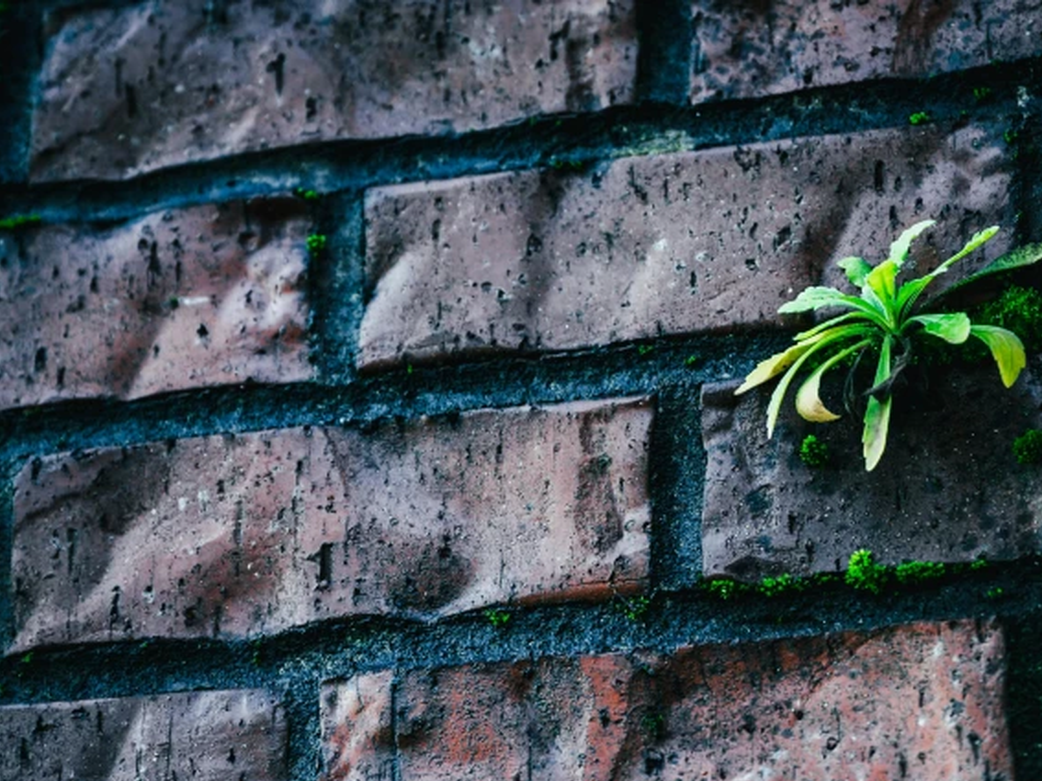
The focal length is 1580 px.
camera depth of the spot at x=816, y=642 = 19 inches
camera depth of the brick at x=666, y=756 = 19 inches
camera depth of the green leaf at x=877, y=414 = 19 inches
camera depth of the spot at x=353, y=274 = 21 inches
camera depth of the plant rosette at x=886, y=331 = 20 inches
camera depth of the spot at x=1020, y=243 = 20 inches
